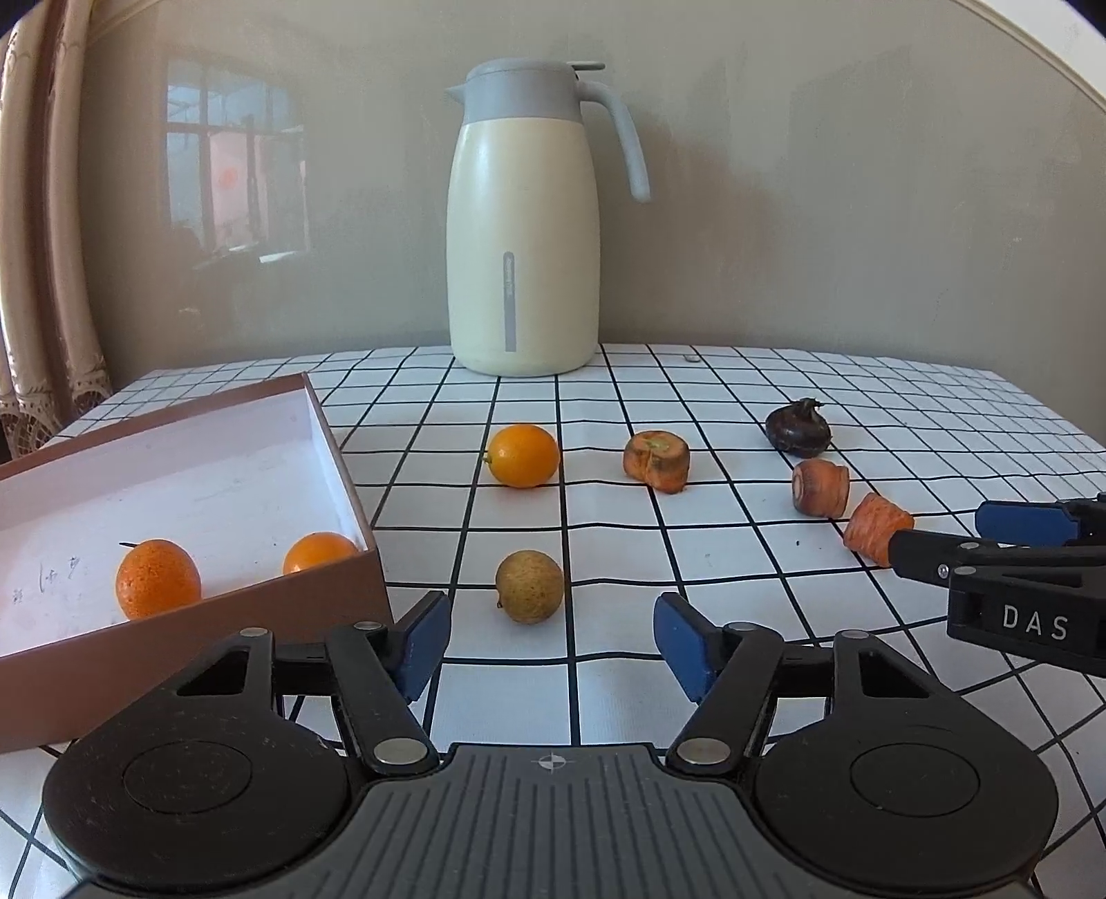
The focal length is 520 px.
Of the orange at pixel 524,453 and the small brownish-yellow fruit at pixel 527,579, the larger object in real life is the orange.
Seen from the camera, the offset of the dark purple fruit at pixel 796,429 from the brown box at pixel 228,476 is 36.0cm to the right, 3.0cm up and 1.9cm forward.
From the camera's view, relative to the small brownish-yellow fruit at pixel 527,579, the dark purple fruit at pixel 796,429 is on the right.
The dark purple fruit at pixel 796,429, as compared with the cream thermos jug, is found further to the right in the image.
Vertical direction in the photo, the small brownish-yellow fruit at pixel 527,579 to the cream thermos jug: up.
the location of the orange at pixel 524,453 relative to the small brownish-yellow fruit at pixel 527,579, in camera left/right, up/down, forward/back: 0.6cm to the left, 4.8cm up and 8.1cm forward
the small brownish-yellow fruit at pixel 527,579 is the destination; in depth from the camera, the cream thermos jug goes closer
